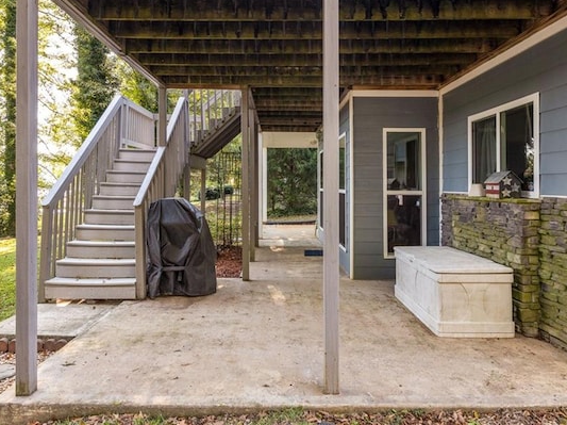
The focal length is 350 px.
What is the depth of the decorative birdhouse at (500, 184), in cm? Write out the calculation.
Edges: (483, 184), (521, 184)
Physical span ≈ 37.8 cm
Span in pixels = 521 - 483 = 38 px
Distance = focal length · physical span / span in pixels = 350 · 37.8 / 38 = 348.2 cm
